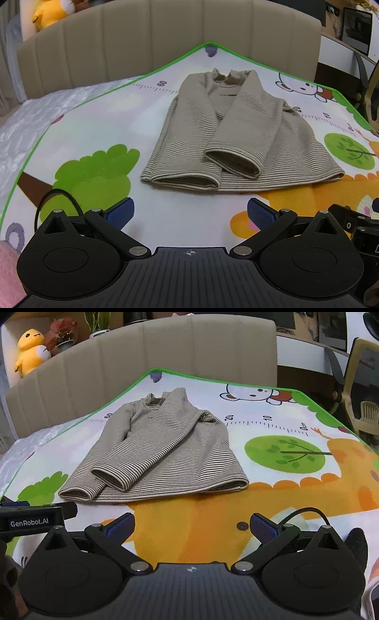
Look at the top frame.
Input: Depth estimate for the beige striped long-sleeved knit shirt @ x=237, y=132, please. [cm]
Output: 26.3
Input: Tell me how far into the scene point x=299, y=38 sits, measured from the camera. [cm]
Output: 49.4
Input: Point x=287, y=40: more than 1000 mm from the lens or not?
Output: No
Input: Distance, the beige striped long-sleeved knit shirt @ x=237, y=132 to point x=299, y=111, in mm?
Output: 270
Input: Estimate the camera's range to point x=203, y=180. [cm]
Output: 21.9
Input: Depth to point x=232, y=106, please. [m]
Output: 0.333
